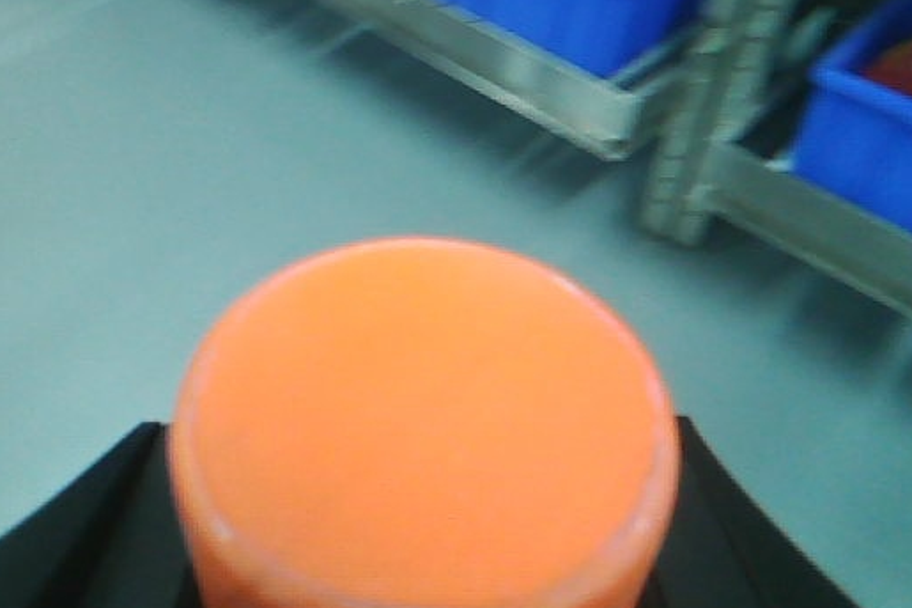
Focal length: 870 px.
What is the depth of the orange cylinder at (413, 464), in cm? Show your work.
Physical span ≈ 4.9 cm
Edges: (169, 464), (679, 464)
Span in pixels = 679 - 169 = 510 px
Distance from the camera = focal length * physical span / span in pixels = 870 * 4.9 / 510 = 8.4 cm
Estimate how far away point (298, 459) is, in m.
0.086
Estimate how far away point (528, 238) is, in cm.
149.1
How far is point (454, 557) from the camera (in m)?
0.078
